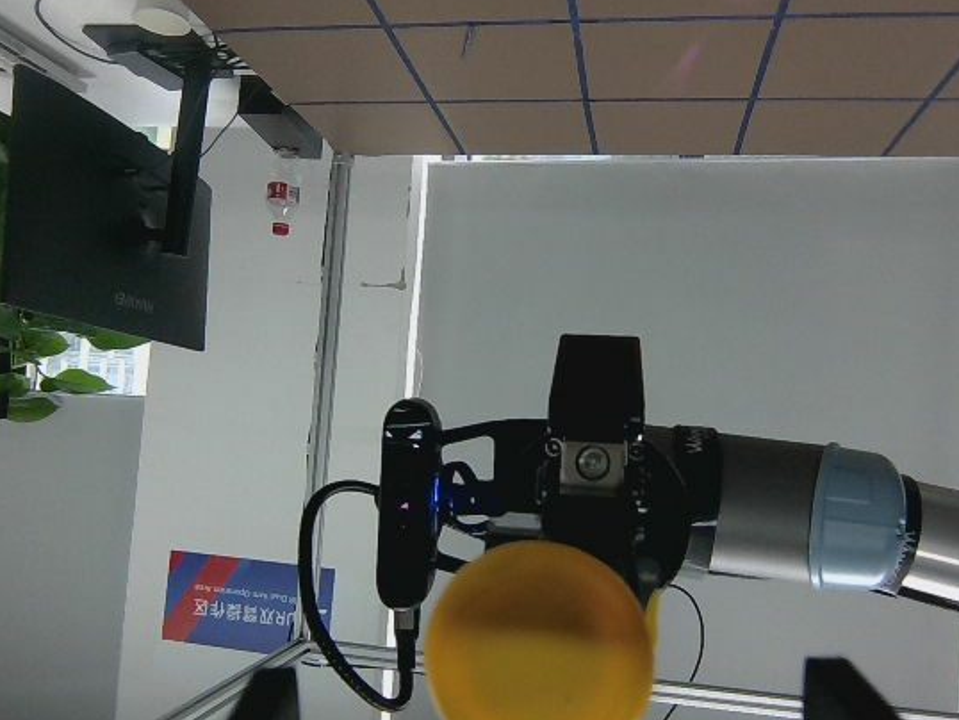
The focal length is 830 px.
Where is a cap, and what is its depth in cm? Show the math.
Position in the image: (537, 662)
Endpoints: (425, 661), (651, 661)
Apparent size = 651 - 425 = 226 px
Real size ~ 4.4 cm
Distance = focal length * real size / apparent size = 830 * 4.4 / 226 = 16.2 cm
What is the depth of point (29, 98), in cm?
110.0
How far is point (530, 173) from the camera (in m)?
2.63
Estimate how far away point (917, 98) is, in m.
1.16
